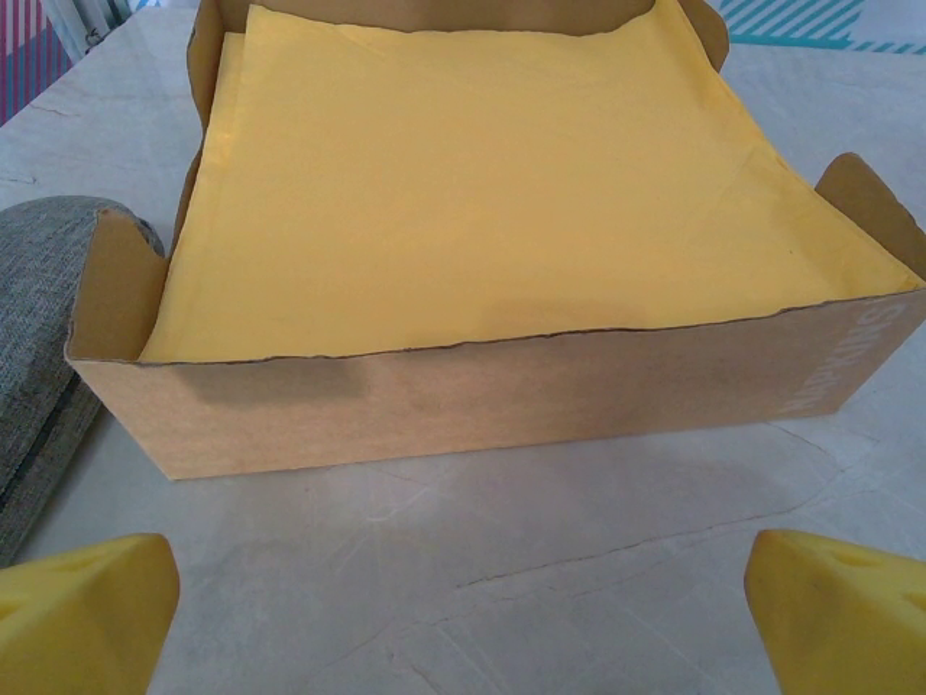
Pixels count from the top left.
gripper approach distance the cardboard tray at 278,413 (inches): 1.8
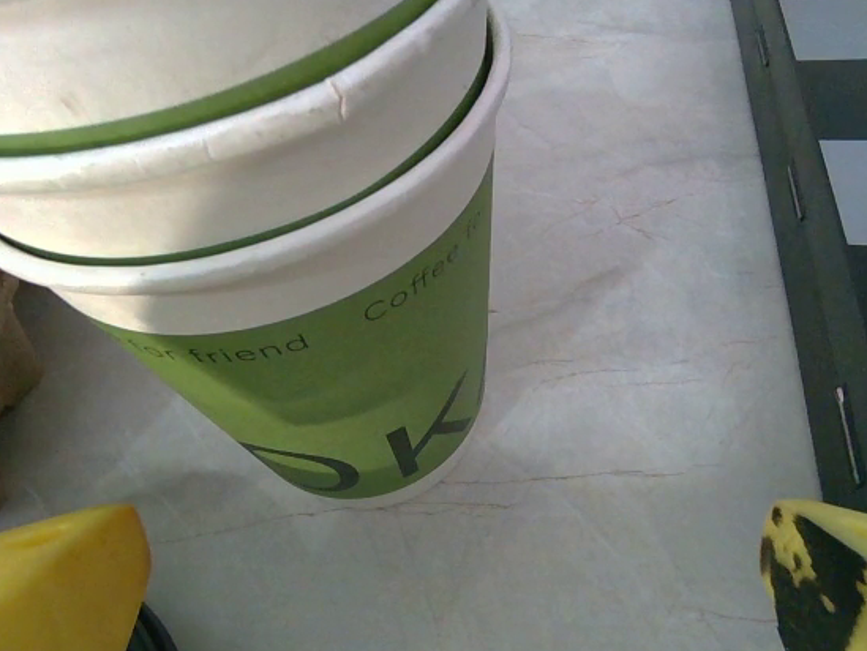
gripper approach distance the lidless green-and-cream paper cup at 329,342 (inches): 0.5
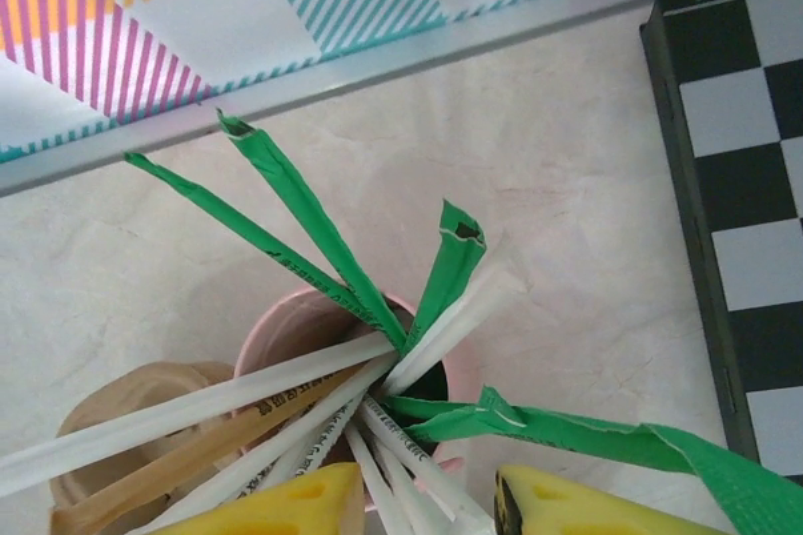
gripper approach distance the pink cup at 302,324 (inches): 5.9
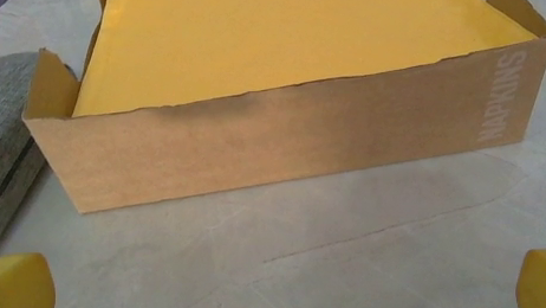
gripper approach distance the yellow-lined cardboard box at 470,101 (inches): 4.0
